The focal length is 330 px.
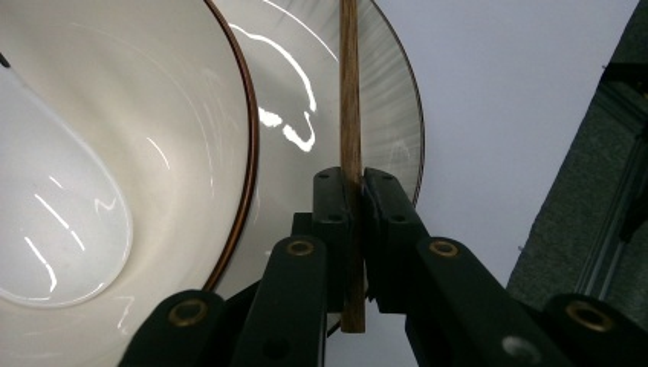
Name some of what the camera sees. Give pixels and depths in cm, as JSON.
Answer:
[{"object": "bowl", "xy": [153, 153], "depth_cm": 11.6}, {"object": "plate", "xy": [388, 115], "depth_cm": 12.8}]

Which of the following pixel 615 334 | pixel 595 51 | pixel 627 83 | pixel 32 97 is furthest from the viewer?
pixel 627 83

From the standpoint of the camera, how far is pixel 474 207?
0.154 meters

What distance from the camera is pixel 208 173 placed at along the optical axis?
0.385 feet

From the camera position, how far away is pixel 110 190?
105mm

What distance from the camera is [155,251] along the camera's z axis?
11.2cm

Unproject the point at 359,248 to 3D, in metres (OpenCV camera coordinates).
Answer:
(0.010, 0.018, 0.094)

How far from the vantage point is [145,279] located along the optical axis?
110 mm

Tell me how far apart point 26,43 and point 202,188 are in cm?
6.3

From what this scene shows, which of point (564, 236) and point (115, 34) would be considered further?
point (564, 236)

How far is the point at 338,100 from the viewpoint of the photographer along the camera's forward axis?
5.51 inches

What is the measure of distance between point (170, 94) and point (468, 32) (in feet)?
0.504

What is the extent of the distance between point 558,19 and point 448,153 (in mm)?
115

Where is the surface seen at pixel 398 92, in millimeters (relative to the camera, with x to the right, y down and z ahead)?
(28, -35, 126)

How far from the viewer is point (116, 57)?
0.105 meters

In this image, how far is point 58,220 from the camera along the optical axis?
10.1cm

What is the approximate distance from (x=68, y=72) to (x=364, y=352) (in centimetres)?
14.4

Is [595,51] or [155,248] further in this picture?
[595,51]
